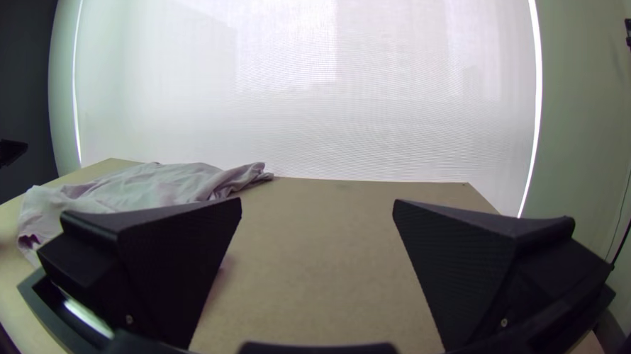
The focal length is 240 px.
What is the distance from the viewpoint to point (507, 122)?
0.49 meters

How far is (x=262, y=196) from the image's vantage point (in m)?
0.48

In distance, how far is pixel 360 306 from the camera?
0.23 m

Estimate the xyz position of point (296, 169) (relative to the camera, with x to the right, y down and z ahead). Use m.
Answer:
(-0.047, -0.018, 0.610)

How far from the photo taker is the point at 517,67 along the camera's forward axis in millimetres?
436

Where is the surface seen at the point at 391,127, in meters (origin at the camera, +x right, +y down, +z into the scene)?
(0.177, -0.113, 0.544)

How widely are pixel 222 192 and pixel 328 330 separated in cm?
35.0

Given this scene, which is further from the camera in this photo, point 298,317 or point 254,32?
point 254,32

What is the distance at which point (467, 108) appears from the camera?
1.636 feet

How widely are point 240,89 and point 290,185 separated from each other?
27.6 centimetres

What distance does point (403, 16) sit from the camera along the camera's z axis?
45.3 centimetres

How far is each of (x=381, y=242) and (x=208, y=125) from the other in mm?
533

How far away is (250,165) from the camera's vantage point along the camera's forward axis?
0.57 metres

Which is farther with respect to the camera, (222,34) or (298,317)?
(222,34)

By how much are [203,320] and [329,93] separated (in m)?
0.51

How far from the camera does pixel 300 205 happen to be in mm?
451

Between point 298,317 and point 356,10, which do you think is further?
point 356,10
